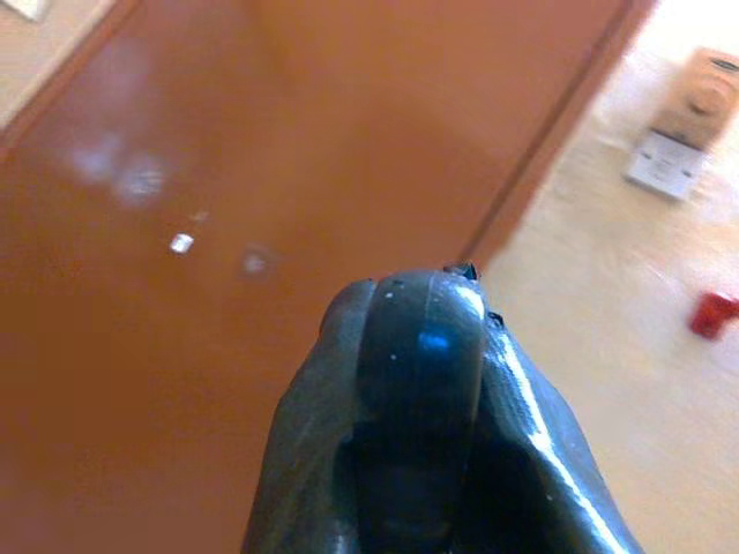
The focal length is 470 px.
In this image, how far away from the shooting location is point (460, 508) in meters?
0.061

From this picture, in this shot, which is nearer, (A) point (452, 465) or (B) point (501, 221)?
(A) point (452, 465)

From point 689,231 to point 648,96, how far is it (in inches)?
7.76

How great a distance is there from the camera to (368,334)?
2.51 inches

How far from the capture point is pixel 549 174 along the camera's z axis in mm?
632

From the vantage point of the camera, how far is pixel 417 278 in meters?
0.068

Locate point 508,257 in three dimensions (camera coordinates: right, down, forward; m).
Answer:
(0.178, -0.016, 0.609)

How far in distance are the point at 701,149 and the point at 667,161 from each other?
1.67 inches

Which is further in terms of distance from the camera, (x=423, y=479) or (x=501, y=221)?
(x=501, y=221)

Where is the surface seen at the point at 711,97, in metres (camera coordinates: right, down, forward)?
(0.447, -0.227, 0.617)

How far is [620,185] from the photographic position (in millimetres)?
610

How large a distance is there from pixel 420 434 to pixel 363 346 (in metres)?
0.014

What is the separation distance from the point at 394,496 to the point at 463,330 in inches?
0.91

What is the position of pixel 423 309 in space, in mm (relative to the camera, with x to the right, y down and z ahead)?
(7, 5, 63)

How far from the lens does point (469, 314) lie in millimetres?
63

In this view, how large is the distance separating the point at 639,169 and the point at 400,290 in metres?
0.661

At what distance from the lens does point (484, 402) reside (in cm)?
6.2

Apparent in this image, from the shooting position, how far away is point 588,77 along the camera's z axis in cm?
66.0

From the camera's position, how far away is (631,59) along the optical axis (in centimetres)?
65.6
